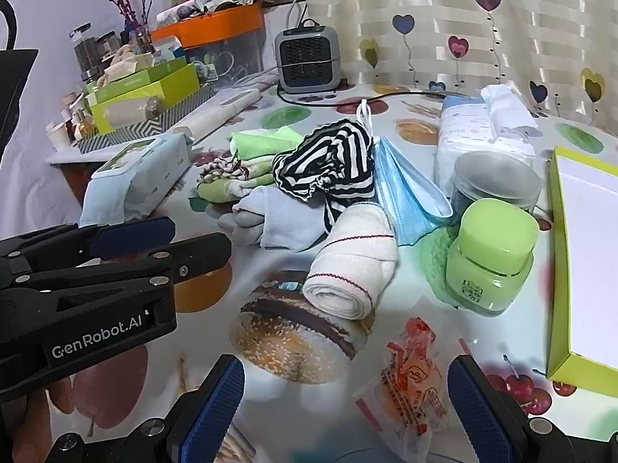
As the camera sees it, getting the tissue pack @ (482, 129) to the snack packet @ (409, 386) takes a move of 3.4 inches to the left, 7.1 inches down and 3.5 inches back.
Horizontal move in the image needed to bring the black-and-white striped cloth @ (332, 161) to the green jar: right.
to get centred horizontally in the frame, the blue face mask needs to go left.
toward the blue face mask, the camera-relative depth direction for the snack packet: farther
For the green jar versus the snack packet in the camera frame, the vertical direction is up.
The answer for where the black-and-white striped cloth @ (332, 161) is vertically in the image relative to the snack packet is up.
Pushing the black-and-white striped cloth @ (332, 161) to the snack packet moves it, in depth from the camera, closer
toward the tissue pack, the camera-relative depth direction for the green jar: farther
